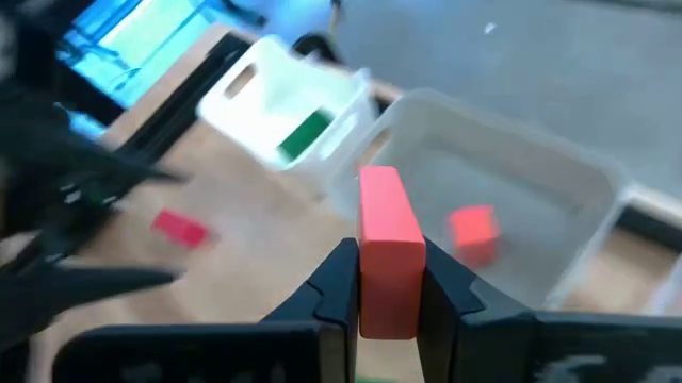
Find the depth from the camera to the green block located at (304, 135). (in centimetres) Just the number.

44.8

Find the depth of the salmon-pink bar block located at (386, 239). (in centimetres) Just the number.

8.4

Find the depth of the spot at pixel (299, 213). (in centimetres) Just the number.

41.3

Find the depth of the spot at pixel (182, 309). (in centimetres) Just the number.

40.6

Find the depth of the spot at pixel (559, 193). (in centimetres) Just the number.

29.9

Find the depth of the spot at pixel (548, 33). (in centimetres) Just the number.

142.3

